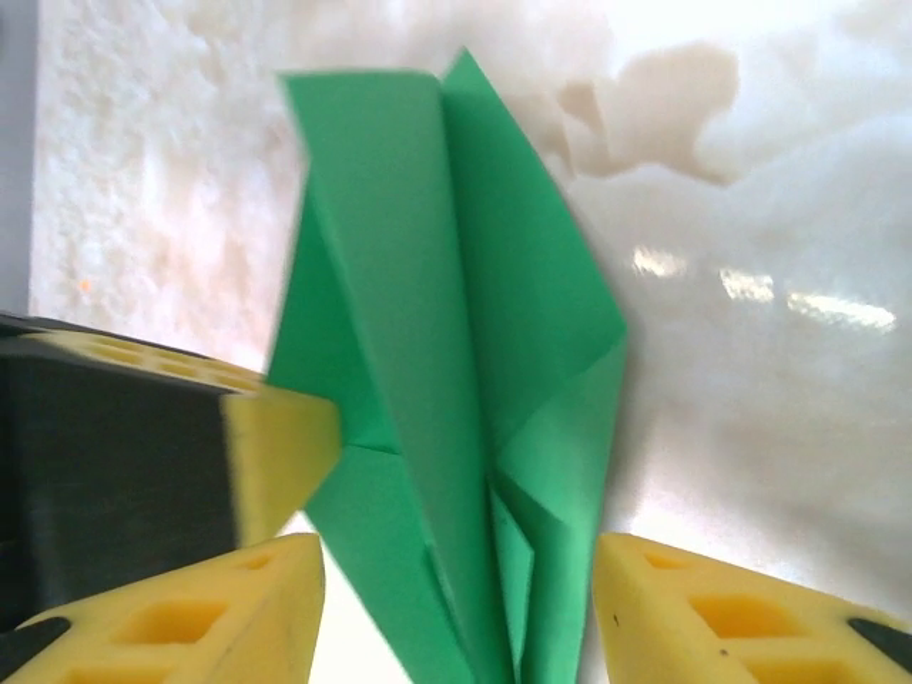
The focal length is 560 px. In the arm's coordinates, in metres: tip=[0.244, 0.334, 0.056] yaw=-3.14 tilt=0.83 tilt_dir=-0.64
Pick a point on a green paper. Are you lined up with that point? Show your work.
Green paper: pixel (460, 587)
Spot straight below the gripper: (581, 508)
Gap right in the picture ≈ -0.015 m
Gap up in the picture ≈ -0.015 m
Picture right, in the arm's axes = (cos(yaw), sin(yaw)) = (cos(-3.14), sin(-3.14)) = (-1.000, -0.002)
Picture up, in the arm's axes = (-sin(yaw), cos(yaw)) = (0.002, -1.000)
Move = gap right * picture right + gap up * picture up = -0.015 * (-1.000, -0.002) + (-0.015) * (0.002, -1.000) = (0.015, 0.015) m
New position = tip + move = (0.244, 0.334) + (0.015, 0.015) = (0.259, 0.349) m
Distance to move = sqrt(0.015^2 + 0.015^2) = 0.021 m
Lined up (within 0.02 m)? 0.021 >= 0.02, so no
